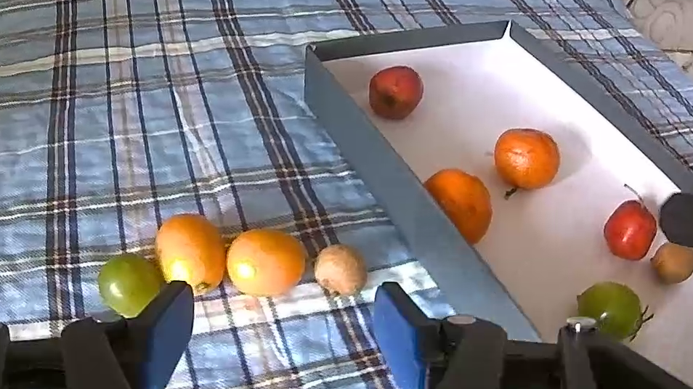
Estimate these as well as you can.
Ignoring how they appear in the image, which is smaller: the red apple or the small tan fruit at (x=340, y=269)?
The small tan fruit.

The blue plaid cloth at (x=9, y=162) doesn't move. Which way, right or left, does the smaller red fruit at (x=628, y=229) need to travel in the image to reach it?
Left.

is the smaller red fruit at (x=628, y=229) left or right of the shallow blue tray at (x=363, y=141) in this picture?
Right.

To get the blue plaid cloth at (x=9, y=162) onto the smaller red fruit at (x=628, y=229), is the required image direction down or up?
Down.

Should the green fruit at (x=610, y=309) go left or right if it is to be horizontally centred in this photo?
Left.

Seen from the wrist camera, is moving the blue plaid cloth at (x=9, y=162) toward the small tan fruit at (x=340, y=269) a move to the right or to the left?
Right.

For the small tan fruit at (x=340, y=269) to reach the shallow blue tray at (x=363, y=141), which vertical direction in the image does it need to move?
Up.

To get the shallow blue tray at (x=363, y=141) to the green fruit at (x=610, y=309), which way does it have to go in the frame: down or up?
Down.

